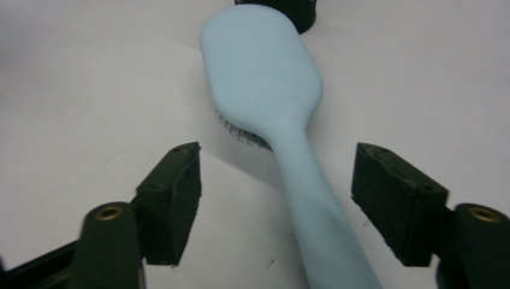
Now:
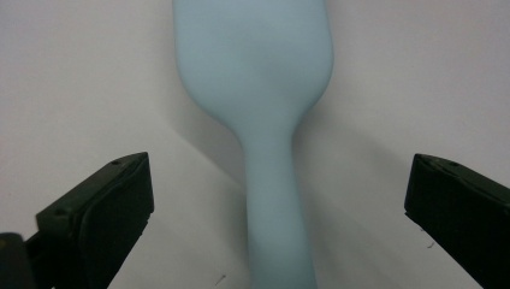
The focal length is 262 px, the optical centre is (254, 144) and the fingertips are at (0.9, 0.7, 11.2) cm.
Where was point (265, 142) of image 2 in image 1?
[286, 134]
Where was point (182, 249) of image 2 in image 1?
[230, 244]
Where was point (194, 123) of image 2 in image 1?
[220, 144]
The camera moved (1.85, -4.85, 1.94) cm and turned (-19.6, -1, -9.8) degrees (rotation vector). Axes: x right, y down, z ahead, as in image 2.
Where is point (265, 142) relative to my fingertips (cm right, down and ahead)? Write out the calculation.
In image 1: (286, 134)
Lens distortion: small
Corrected for the turn = (286, 134) rotated by (19.6, 1, 9.8) degrees = (303, 46)
Parallax in y = 46 - 142 = -96 px
Pixels from centre = 46 - 144 = -98 px
Depth = (focal length * move down - pixels from centre * move ahead) / parallax = (262 * (-4.85) - (-98) * 1.94) / (-96) = (-1270.7 - (-190.12)) / (-96) = -1080.58 / (-96) = 11.3 cm
Right of the camera = (x - centre x) * depth / focal length = (265 - 254) * 11.3 / 262 = 0.5 cm
Down from the camera = (y - centre y) * depth / focal length = (142 - 144) * 11.3 / 262 = -0.1 cm
From the fingertips = (right, down, depth) - fingertips = (0.5, -0.1, 11.3) - (0.9, 0.7, 11.2) = (-0.4, -0.8, 0.1) cm
Between the fingers? yes
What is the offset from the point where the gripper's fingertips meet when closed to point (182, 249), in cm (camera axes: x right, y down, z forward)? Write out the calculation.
In image 1: (230, 244)
Lens distortion: small
Corrected for the turn = (230, 244) rotated by (19.6, 1, 9.8) degrees = (228, 146)
Parallax in y = 146 - 249 = -103 px
Pixels from centre = 146 - 144 = 2 px
Depth = (focal length * move down - pixels from centre * move ahead) / parallax = (262 * (-4.85) - 2 * 1.94) / (-103) = (-1270.7 - 3.88) / (-103) = -1274.58 / (-103) = 12.4 cm
Right of the camera = (x - centre x) * depth / focal length = (182 - 254) * 12.4 / 262 = -3.4 cm
Down from the camera = (y - centre y) * depth / focal length = (249 - 144) * 12.4 / 262 = 5.0 cm
From the fingertips = (right, down, depth) - fingertips = (-3.4, 5.0, 12.4) - (0.9, 0.7, 11.2) = (-4.3, 4.3, 1.2) cm
Between the fingers? no
